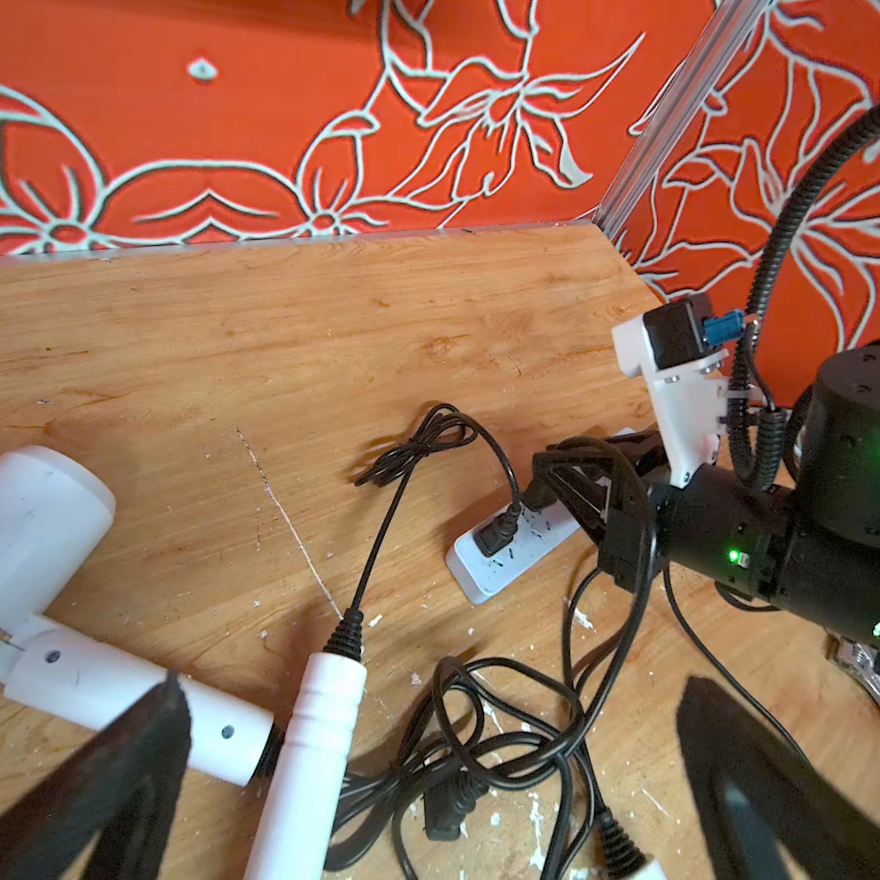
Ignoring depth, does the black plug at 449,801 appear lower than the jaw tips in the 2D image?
Yes.
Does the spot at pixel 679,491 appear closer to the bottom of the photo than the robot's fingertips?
No.
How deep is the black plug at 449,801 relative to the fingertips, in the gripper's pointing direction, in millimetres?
91 millimetres.
